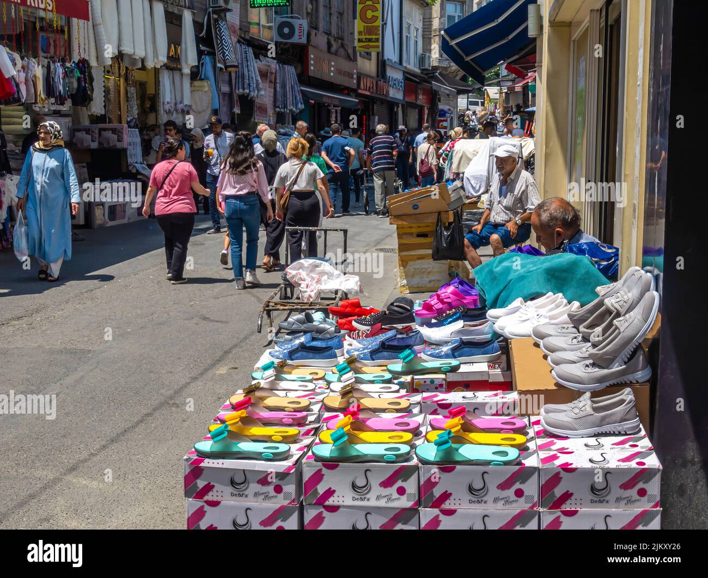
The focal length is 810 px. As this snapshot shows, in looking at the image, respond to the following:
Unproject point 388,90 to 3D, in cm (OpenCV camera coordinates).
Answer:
(168, -964, 3947)

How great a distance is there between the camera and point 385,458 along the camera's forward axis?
9.86 ft

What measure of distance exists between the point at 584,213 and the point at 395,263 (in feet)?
11.0

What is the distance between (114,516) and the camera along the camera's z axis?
3895 mm

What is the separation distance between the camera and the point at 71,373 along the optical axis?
6.29 metres

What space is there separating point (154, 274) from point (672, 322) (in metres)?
8.20

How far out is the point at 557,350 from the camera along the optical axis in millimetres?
3727

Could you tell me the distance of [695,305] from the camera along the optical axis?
128 inches

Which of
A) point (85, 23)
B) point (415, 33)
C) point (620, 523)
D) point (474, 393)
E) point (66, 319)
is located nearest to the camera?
point (620, 523)

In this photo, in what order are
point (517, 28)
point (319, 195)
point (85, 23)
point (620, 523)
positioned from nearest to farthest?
point (620, 523)
point (319, 195)
point (517, 28)
point (85, 23)

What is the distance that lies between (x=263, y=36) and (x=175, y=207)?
50.9 feet

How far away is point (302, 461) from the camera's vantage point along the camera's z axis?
10.0 feet

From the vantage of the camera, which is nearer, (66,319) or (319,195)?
(66,319)

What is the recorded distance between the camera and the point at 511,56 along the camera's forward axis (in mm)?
13438

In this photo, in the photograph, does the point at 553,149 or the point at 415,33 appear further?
the point at 415,33

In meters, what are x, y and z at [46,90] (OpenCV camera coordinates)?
(-4.95, -3.21, 13.09)

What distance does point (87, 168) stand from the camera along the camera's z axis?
1606cm

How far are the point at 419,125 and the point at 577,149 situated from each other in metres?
40.7

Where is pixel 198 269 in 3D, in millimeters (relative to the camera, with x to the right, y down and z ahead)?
(-2081, -266, 10875)

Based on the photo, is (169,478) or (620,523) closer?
(620,523)

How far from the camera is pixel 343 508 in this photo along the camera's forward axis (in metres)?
3.03

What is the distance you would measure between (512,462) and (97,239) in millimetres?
11517
